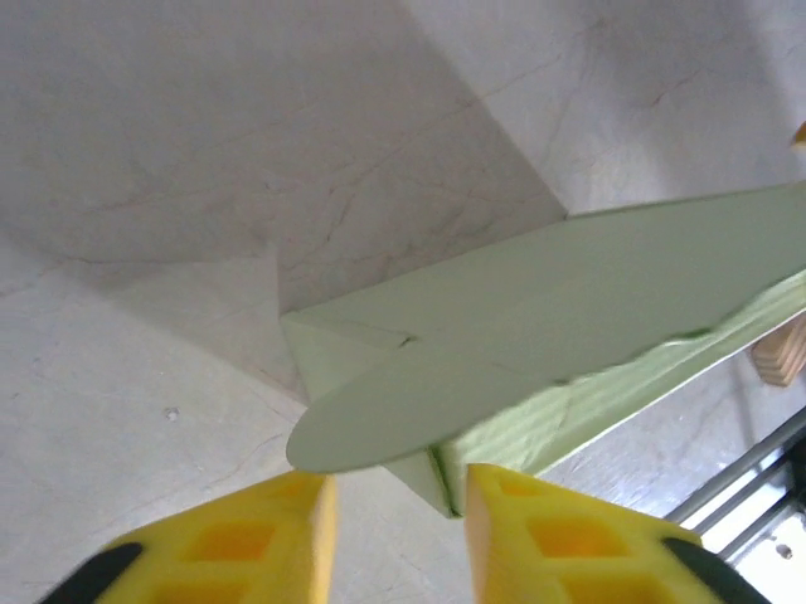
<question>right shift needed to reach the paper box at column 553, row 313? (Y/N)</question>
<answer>Y</answer>
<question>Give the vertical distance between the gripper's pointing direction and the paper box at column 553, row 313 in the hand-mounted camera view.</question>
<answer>2.5 cm up</answer>
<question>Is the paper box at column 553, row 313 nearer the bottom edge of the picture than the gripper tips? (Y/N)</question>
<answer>N</answer>
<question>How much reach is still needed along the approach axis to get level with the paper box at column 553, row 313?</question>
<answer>2.3 cm</answer>
